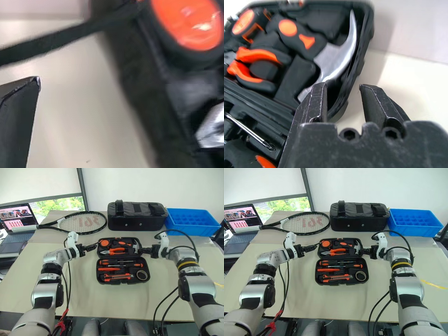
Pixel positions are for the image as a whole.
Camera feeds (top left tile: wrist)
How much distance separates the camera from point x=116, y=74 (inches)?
6.5 in
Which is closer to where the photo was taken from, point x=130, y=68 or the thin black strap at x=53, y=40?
the thin black strap at x=53, y=40
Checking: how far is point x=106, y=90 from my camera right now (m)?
0.157 m
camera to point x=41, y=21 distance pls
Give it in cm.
15.7 cm
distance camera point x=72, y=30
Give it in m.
0.137 m
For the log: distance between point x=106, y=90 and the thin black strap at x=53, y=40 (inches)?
1.5 in
